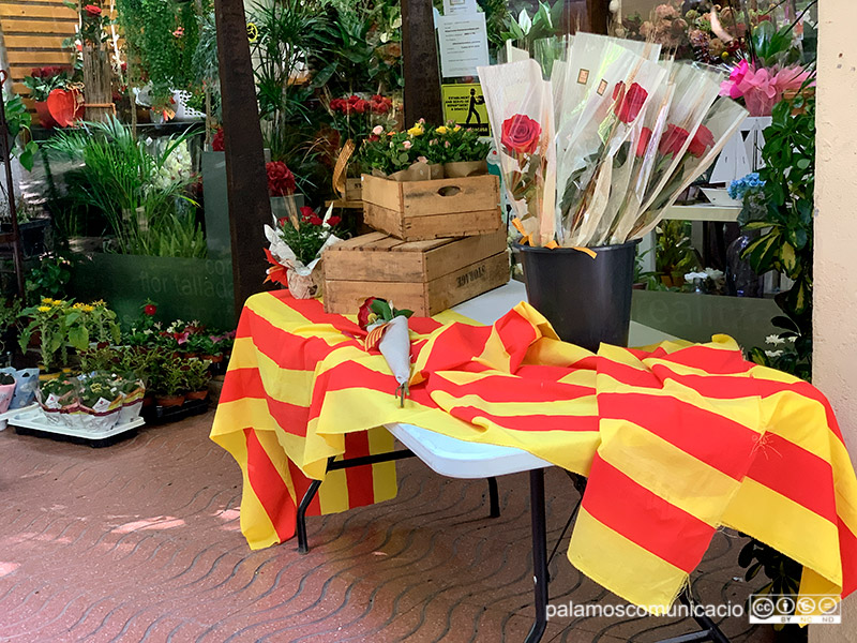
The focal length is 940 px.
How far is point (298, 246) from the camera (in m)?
3.064
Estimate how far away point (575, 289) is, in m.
2.135
